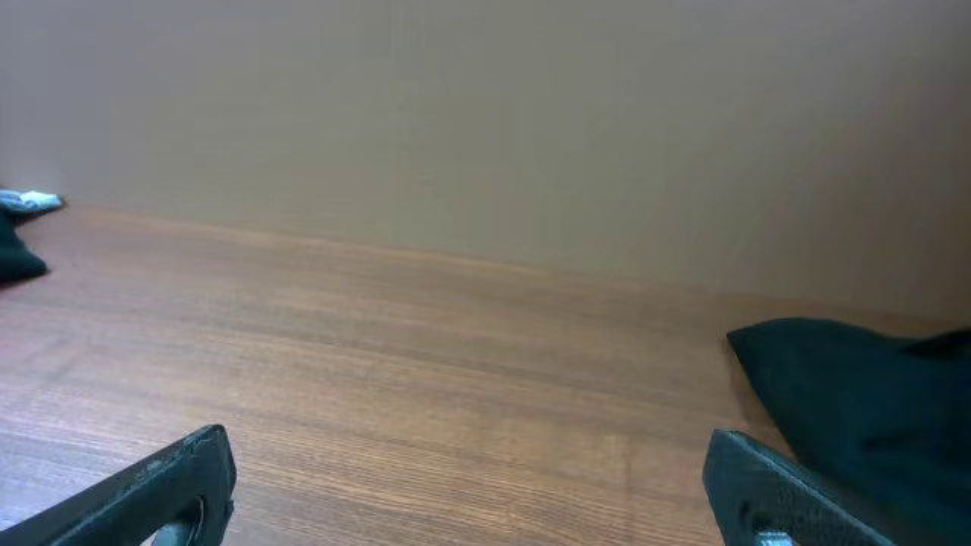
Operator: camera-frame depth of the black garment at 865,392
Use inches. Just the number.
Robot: 13.5
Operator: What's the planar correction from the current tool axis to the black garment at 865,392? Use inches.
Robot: right by 10.6, down by 5.8
